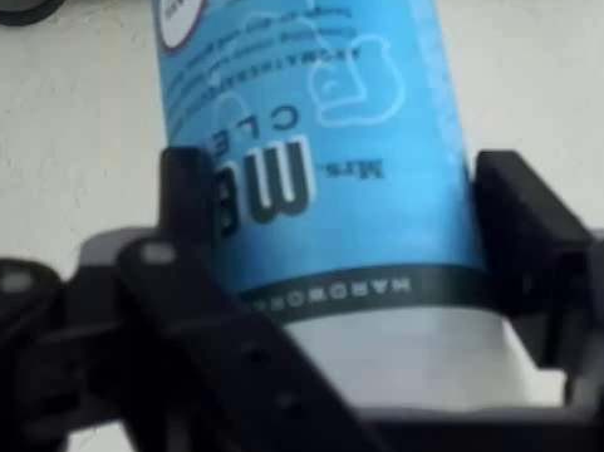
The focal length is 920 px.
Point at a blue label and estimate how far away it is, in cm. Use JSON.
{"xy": [296, 26], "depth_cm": 16.0}
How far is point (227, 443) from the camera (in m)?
0.09
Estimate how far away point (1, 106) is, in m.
0.41
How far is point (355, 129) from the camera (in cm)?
15.2
